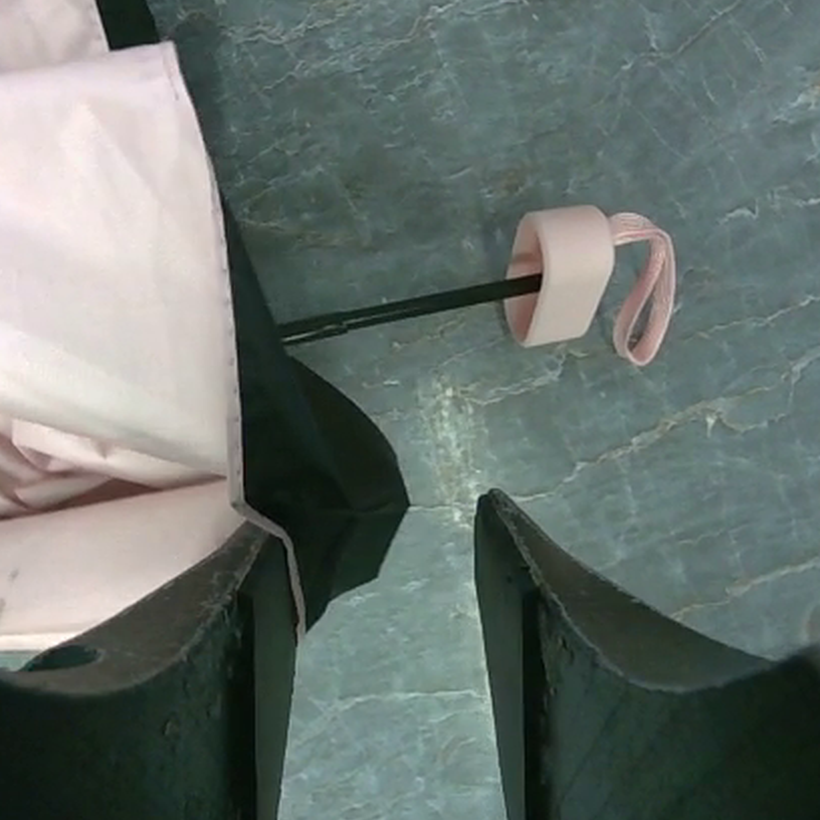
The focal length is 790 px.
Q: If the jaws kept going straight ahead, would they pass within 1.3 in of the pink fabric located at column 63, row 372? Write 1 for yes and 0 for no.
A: 0
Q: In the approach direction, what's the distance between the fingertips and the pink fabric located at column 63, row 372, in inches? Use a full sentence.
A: Ignoring sideways offset, the pink fabric located at column 63, row 372 is ahead of the fingertips along the tool axis by 1.5 in.
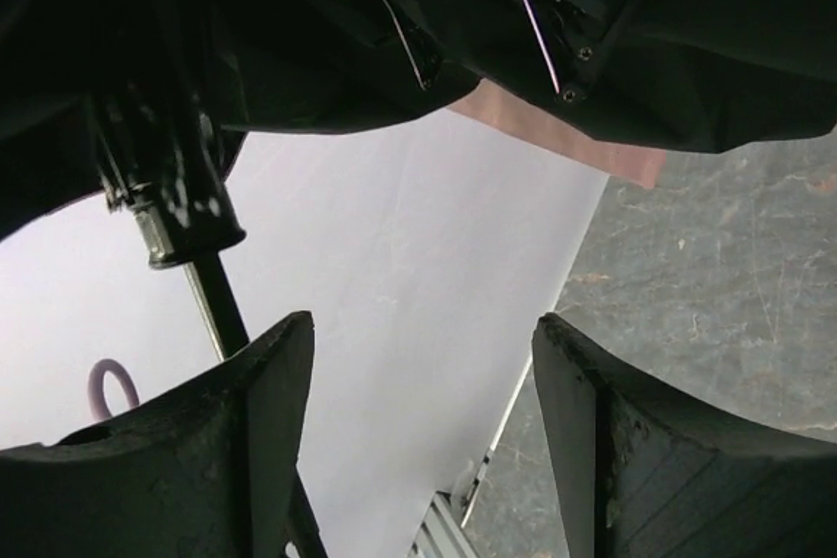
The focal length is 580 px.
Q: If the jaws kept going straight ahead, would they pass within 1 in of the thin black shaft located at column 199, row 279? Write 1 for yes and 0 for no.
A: 0
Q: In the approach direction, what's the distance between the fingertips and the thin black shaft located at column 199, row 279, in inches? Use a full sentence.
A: Ignoring sideways offset, the thin black shaft located at column 199, row 279 is ahead of the fingertips along the tool axis by 1.1 in.
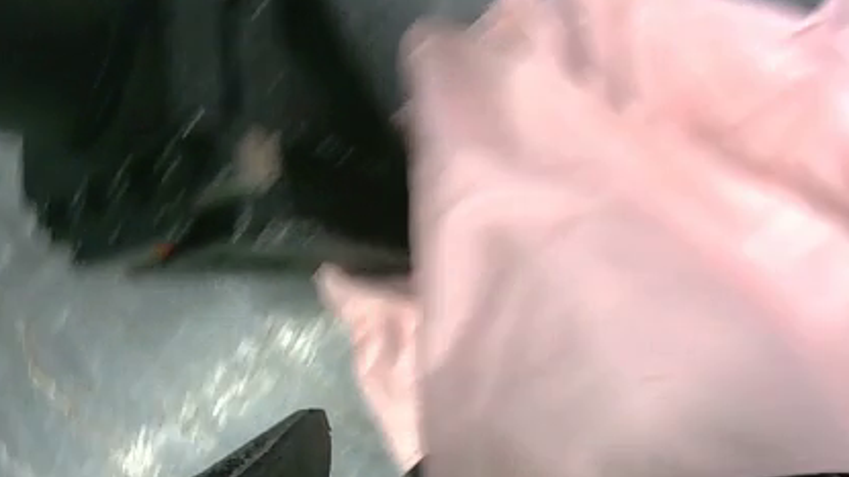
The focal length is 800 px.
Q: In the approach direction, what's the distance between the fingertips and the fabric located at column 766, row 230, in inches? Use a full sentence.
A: Ignoring sideways offset, the fabric is ahead of the fingertips along the tool axis by 2.4 in.
